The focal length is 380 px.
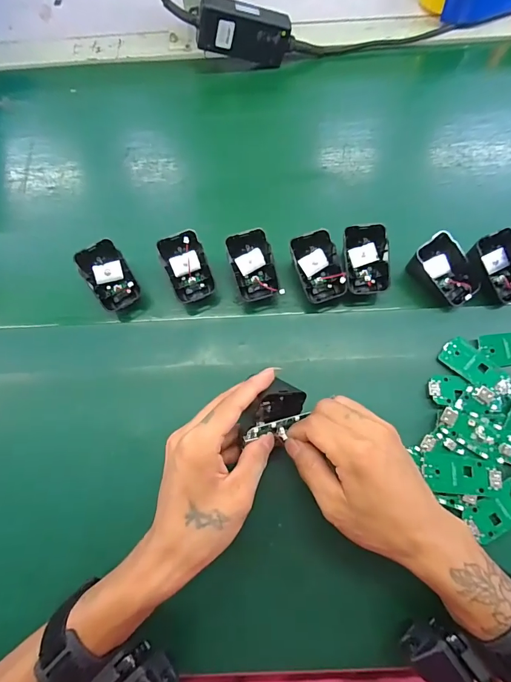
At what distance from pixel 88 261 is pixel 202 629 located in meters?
0.342

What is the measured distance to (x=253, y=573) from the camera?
316 mm

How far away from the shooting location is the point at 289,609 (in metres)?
0.311

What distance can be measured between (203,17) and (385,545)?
59.8cm

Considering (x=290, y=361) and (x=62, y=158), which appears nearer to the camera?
(x=290, y=361)

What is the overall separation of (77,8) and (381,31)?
473 millimetres

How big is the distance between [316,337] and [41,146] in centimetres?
43.6

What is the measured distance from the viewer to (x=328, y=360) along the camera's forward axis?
0.367m

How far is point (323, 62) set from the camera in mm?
545

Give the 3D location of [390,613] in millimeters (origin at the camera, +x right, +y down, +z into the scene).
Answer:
(106, 213, 298)

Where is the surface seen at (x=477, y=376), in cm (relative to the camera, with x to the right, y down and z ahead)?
(20.6, 3.3, 35.4)

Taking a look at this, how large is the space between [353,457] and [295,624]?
0.163 metres

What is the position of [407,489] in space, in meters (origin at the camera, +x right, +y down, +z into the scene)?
(0.104, 0.101, 0.260)

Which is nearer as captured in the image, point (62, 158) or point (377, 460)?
point (377, 460)

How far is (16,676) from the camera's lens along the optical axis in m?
0.245

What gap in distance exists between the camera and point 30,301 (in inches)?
16.89

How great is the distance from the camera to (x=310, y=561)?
32.2 centimetres

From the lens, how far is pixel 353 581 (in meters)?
0.312

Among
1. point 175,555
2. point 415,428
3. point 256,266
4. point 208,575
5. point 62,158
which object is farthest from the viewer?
point 62,158

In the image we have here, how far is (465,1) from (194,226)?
19.01 inches

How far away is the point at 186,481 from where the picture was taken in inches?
10.01

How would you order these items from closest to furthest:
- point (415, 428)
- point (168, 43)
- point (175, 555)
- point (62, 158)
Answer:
point (175, 555), point (415, 428), point (62, 158), point (168, 43)

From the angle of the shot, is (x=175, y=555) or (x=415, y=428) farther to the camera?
(x=415, y=428)
